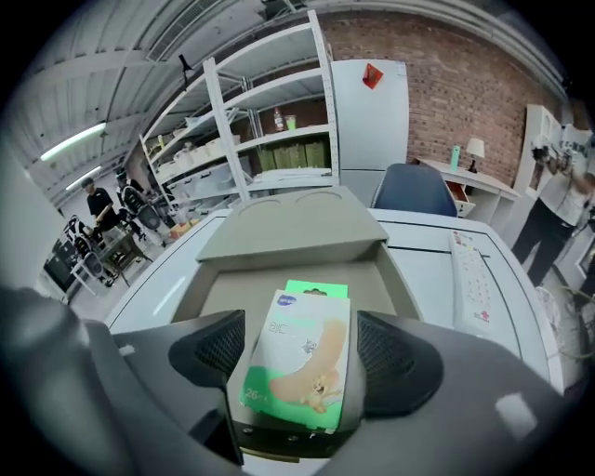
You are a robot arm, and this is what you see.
(1) Of the surface at [241, 280] and the surface at [329, 183], which lies nearer to the camera?
Solution: the surface at [241, 280]
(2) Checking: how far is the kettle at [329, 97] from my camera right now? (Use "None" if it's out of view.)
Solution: None
